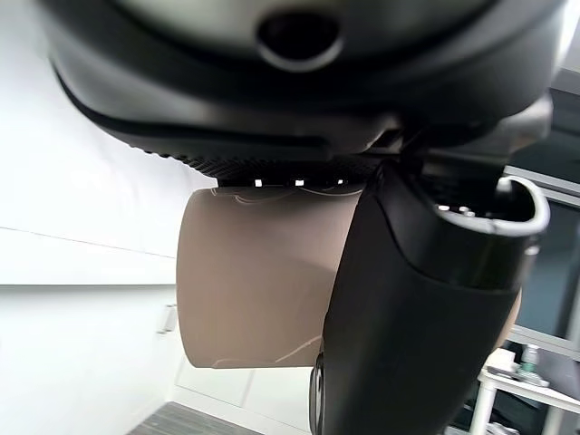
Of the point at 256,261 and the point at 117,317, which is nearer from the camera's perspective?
the point at 256,261

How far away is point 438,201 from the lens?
0.059 m

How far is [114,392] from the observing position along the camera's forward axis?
1.012 metres

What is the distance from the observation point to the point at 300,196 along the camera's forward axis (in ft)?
0.321

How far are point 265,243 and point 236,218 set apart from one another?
0.043 ft

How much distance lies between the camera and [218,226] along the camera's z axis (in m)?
0.094

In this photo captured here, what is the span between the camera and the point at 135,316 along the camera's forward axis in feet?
3.382

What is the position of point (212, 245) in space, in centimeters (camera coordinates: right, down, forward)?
(-3.1, 0.5, 9.2)

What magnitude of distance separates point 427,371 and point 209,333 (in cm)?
6.6

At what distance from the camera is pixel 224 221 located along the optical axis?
0.094 m

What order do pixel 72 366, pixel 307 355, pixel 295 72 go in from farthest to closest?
pixel 72 366 > pixel 307 355 > pixel 295 72

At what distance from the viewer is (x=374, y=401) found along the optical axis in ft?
0.216

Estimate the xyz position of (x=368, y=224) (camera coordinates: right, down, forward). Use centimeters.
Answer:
(1.6, -0.1, 6.7)

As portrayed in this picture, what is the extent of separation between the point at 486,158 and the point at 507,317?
33 mm

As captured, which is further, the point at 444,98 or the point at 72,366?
the point at 72,366

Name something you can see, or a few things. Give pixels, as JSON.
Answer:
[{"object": "cup", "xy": [262, 281]}]

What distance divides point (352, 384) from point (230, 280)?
4.8cm

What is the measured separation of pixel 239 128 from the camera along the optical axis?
0.053 m
